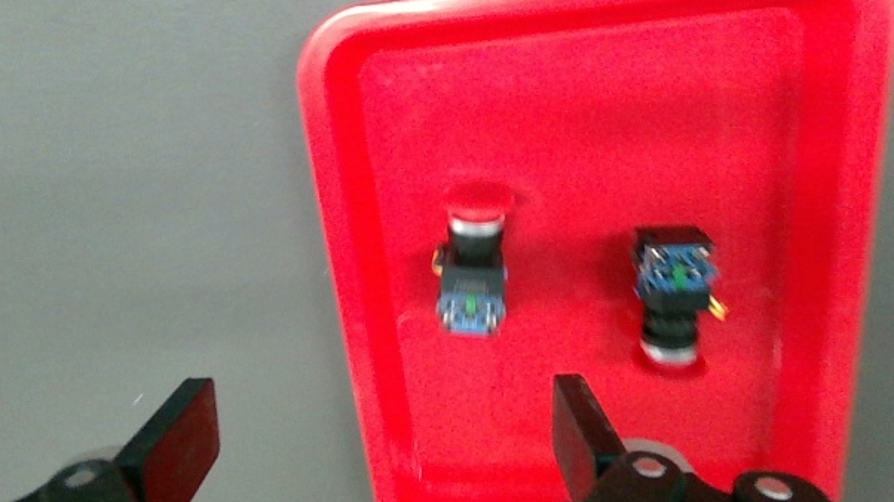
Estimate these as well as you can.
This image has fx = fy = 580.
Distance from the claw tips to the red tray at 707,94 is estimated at 0.221 m.
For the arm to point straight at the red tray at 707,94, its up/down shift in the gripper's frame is 0.102 m up.
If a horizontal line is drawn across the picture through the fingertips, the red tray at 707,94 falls above it.
